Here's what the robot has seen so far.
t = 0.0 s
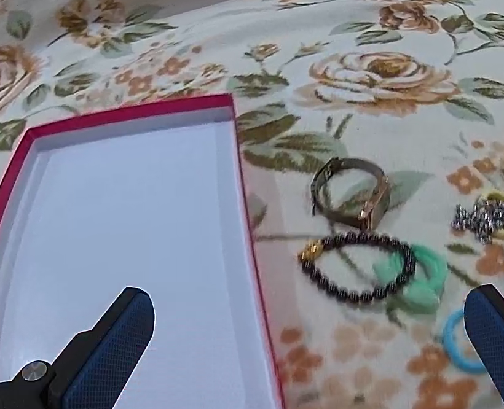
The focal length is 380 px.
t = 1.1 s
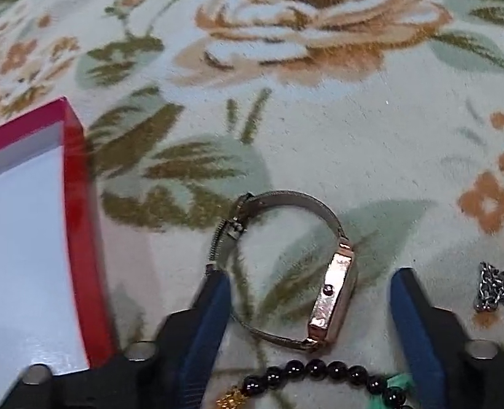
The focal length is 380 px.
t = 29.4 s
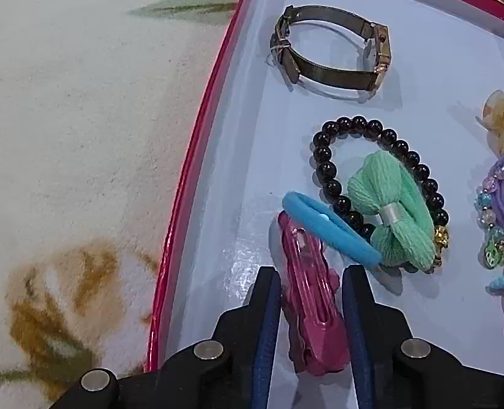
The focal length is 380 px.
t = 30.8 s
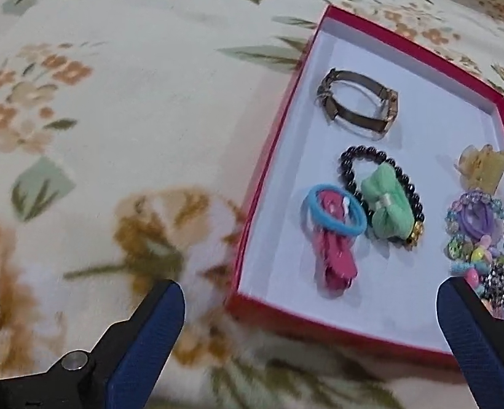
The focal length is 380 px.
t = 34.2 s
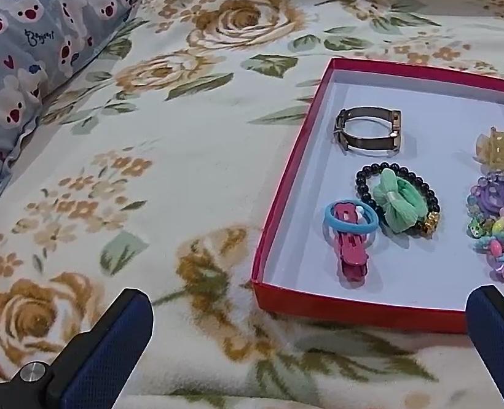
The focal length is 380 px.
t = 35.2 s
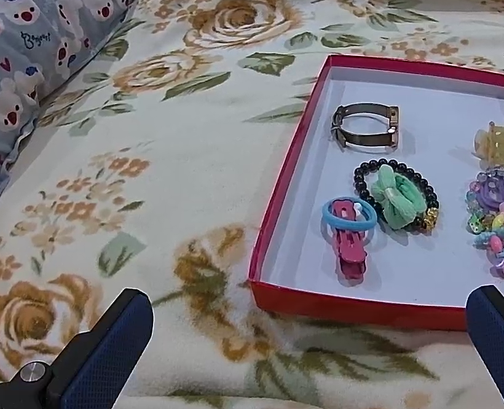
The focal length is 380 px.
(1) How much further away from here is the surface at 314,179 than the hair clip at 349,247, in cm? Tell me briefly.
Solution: 6.5 cm behind.
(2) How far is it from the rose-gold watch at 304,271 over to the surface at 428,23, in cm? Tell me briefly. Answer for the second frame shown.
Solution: My estimate is 15.6 cm.
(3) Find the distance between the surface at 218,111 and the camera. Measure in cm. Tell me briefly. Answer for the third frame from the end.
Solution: 24.9 cm.
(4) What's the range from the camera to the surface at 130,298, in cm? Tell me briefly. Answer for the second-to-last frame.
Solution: Close to 10.5 cm.
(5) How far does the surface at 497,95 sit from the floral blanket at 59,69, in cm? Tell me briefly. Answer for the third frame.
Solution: ~24.9 cm
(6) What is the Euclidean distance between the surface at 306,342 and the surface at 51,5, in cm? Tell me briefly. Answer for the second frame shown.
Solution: About 32.1 cm.
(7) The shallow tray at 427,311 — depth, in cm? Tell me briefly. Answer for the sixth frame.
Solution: The depth is 16.7 cm.
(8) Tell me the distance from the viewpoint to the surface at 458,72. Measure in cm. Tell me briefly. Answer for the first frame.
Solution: It's roughly 34.0 cm from the lens.
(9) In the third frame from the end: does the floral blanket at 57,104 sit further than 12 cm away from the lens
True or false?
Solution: true
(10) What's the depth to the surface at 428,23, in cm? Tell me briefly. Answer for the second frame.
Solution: About 18.0 cm.
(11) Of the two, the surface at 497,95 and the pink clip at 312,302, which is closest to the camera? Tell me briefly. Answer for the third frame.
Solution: It's the pink clip at 312,302.
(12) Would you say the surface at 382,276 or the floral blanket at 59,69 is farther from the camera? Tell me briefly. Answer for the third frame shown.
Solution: The floral blanket at 59,69 is further.
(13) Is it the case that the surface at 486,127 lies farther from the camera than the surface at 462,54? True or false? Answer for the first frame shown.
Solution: false
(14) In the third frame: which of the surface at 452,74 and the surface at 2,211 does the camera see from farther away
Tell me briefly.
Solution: Probably the surface at 452,74.
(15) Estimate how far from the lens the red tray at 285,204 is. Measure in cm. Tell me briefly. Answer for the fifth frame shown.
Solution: I'd estimate 25.5 cm.
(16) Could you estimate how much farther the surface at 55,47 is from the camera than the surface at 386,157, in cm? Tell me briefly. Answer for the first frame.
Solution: It's 18.2 cm farther away.
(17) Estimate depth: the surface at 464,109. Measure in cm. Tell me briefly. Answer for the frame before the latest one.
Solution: That's 33.4 cm.
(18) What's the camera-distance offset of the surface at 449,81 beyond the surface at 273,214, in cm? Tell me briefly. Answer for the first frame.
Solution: 6.1 cm, approximately.
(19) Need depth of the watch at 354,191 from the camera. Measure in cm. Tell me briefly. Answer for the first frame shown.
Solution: 26.9 cm from the camera.
